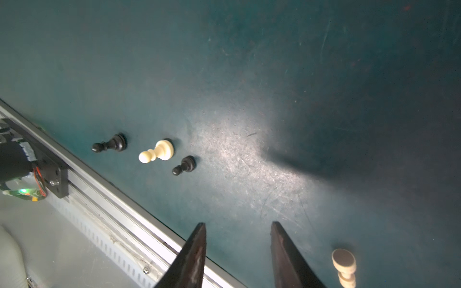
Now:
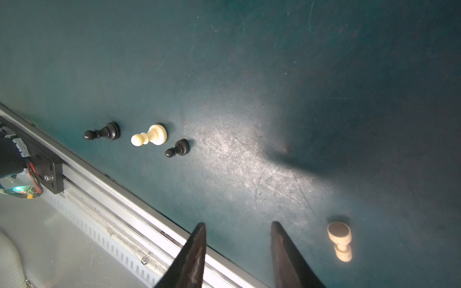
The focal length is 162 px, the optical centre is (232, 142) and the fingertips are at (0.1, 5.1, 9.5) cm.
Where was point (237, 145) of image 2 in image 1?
[244, 166]
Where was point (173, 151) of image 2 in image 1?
[180, 168]
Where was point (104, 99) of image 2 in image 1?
[112, 111]
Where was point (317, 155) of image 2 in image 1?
[324, 183]
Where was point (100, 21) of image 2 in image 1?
[111, 37]
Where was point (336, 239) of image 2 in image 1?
[341, 268]
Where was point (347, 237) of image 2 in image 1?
[351, 267]
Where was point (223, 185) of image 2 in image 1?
[228, 204]
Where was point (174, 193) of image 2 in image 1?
[178, 207]
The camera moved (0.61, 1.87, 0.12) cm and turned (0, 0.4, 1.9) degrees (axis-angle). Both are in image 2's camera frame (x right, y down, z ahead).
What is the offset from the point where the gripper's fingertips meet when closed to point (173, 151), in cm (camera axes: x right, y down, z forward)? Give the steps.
Match in image 1: (180, 168)
Lens distortion: small
Without the rotation = (180, 168) rotated by (0, -0.4, -1.9) degrees = (180, 170)
Parallax in y = 170 − 151 = 19 px
Pixels from centre = 170 − 142 = 28 px
Depth = (focal length × move down − pixels from centre × move ahead) / parallax = (162 × 1.87 − 28 × 0.12) / 19 = (302.94 − 3.36) / 19 = 299.58 / 19 = 15.8 cm
Right of the camera = (x − centre x) × depth / focal length = (173 − 232) × 15.8 / 162 = -5.8 cm
Down from the camera = (y − centre y) × depth / focal length = (151 − 142) × 15.8 / 162 = 0.9 cm
From the fingertips = (right, down, depth) − fingertips = (-5.8, 0.9, 15.8) − (0.1, 5.1, 9.5) = (-5.9, -4.2, 6.3) cm
Is that point where the fingertips would close? no
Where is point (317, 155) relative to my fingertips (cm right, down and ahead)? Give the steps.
Match in image 1: (324, 183)
Lens distortion: small, but non-square pixels can throw off triangulation
Depth by eye ≈ 13.2 cm
Right of the camera = (x − centre x) × depth / focal length = (317 − 232) × 13.2 / 162 = 6.9 cm
Down from the camera = (y − centre y) × depth / focal length = (155 − 142) × 13.2 / 162 = 1.1 cm
From the fingertips = (right, down, depth) − fingertips = (6.9, 1.1, 13.2) − (0.1, 5.1, 9.5) = (6.8, -4.0, 3.7) cm
Is that point where the fingertips would close? no
